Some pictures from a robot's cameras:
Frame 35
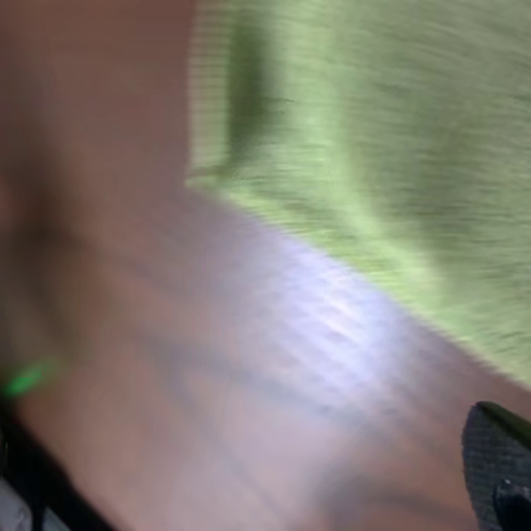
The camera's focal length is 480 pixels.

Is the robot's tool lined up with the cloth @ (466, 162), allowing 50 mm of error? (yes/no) no
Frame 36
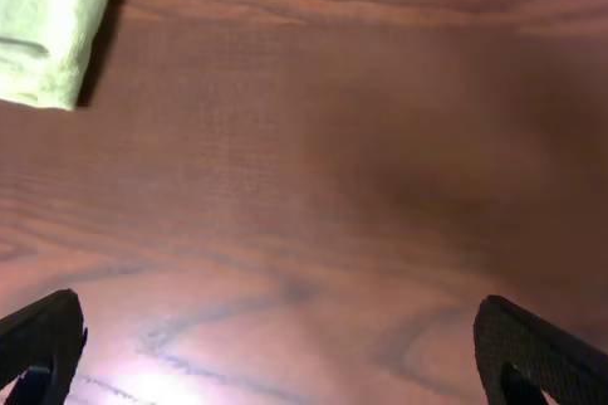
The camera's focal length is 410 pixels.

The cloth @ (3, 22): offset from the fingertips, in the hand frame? left by 203 mm / up by 51 mm / forward by 246 mm
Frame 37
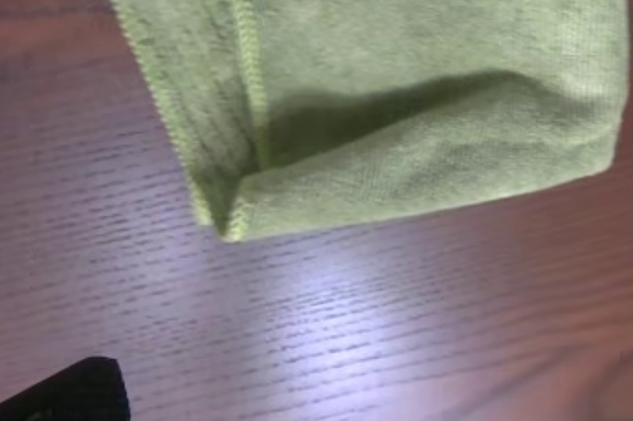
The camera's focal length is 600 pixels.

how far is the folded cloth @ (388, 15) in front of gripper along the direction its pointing approx. 123 mm
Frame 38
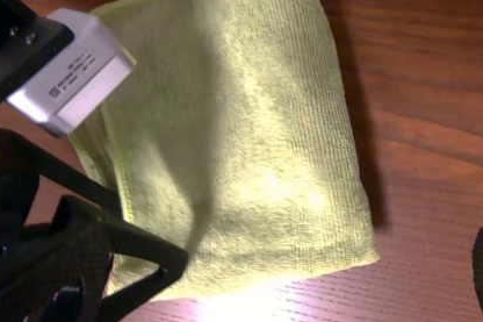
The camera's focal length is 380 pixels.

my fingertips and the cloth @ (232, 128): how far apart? approx. 118 mm
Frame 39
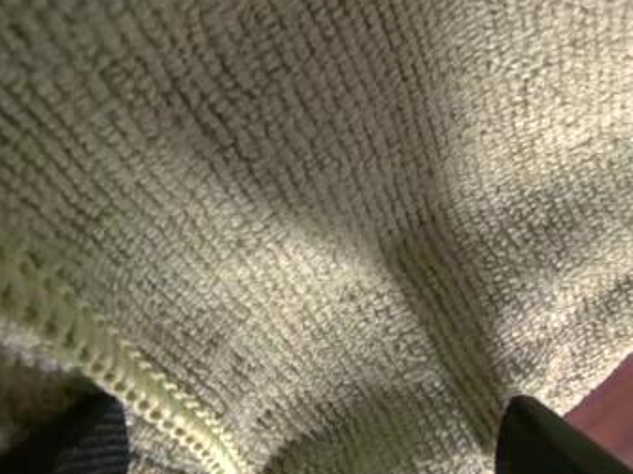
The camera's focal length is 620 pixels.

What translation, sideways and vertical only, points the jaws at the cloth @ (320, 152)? right by 3 mm / up by 42 mm
